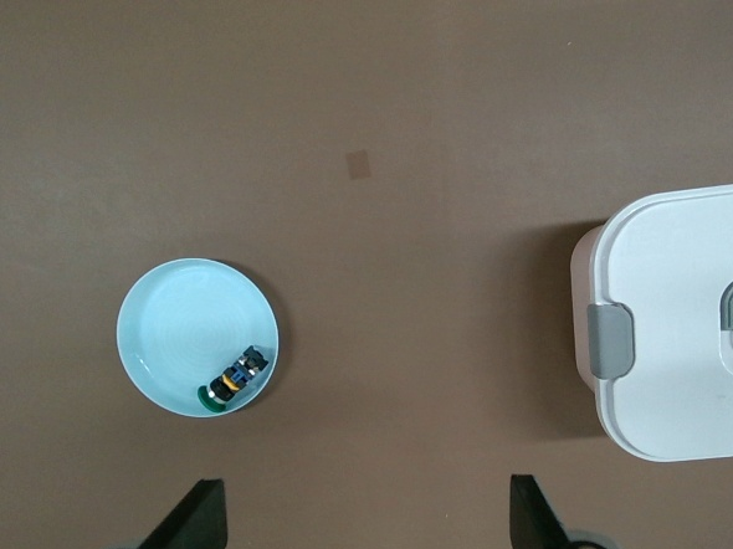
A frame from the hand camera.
What tool-frame translation puts the tip on the lid @ 691,313? A rough figure will do.
It's 26 cm to the right, 3 cm up and 25 cm forward.
